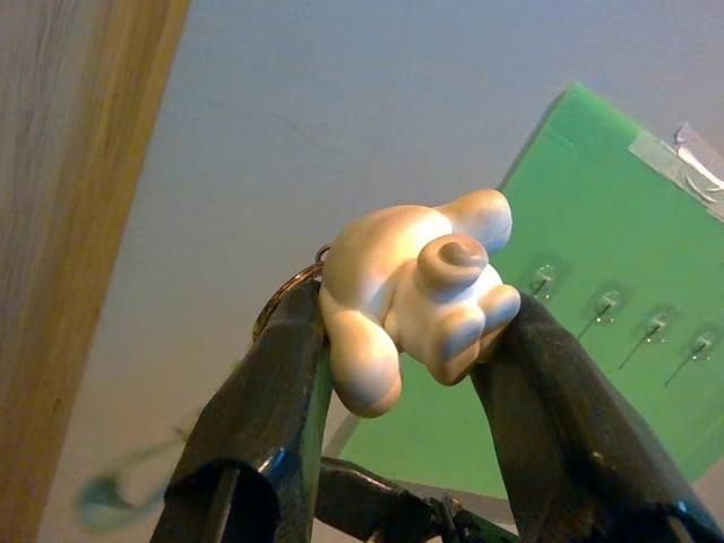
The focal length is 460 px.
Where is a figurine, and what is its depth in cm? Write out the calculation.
Position in the image: (413, 289)
Endpoints: (323, 323), (512, 287)
Apparent size = sqrt((512 - 323)**2 + (323 - 287)**2) = 192 px
Actual size ~ 3.4 cm
Distance = focal length * actual size / apparent size = 460 * 3.4 / 192 = 8.1 cm
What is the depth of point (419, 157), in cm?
39.7
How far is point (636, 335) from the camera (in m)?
0.50
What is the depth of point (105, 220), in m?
0.40
